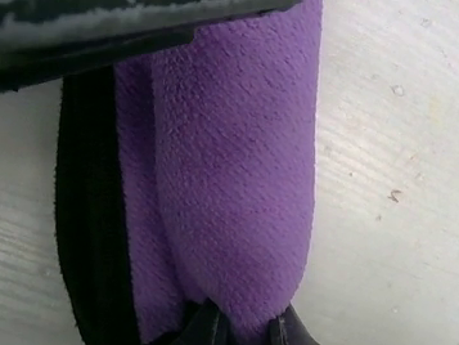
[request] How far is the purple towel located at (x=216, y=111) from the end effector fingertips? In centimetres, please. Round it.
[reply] 6 centimetres, roughly.
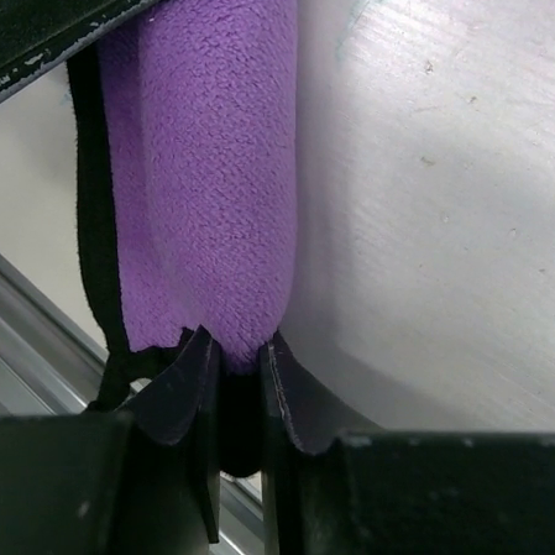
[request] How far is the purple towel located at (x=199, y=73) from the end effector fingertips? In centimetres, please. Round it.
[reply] 7 centimetres, roughly.
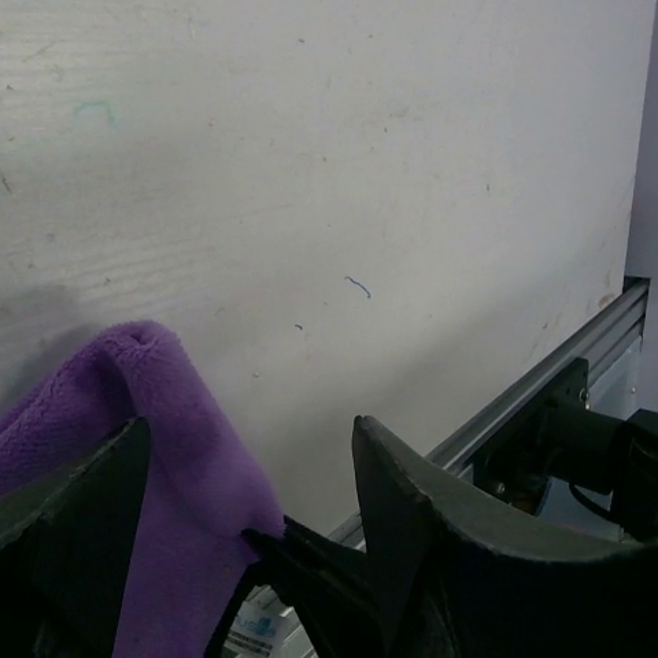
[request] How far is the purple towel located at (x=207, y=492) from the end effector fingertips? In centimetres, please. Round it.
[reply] 6 centimetres, roughly.
